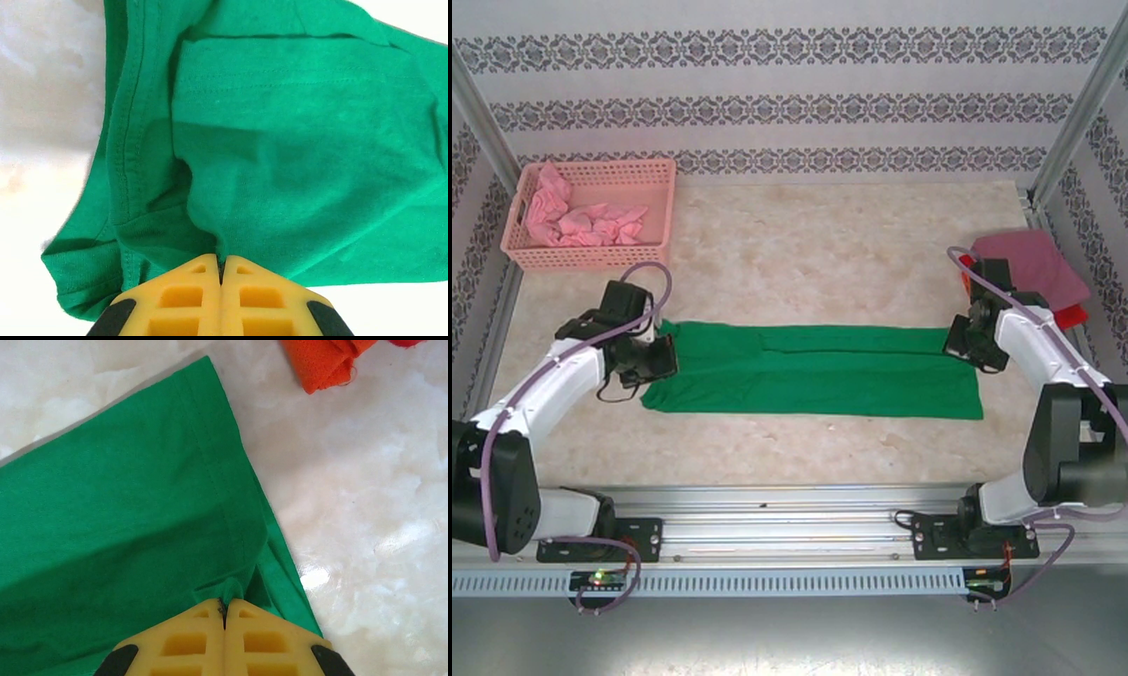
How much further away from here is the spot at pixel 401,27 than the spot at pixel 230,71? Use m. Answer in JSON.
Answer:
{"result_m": 0.040}
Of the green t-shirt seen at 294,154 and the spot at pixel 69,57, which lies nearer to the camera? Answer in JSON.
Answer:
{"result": "spot at pixel 69,57"}
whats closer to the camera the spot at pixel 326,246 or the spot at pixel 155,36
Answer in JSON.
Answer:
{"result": "spot at pixel 155,36"}
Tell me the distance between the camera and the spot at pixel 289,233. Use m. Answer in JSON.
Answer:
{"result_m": 0.154}
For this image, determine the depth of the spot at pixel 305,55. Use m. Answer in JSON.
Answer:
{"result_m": 0.160}
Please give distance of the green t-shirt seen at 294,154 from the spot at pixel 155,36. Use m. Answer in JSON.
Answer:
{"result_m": 0.100}
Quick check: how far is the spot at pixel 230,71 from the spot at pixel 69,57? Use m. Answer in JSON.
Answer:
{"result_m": 0.079}
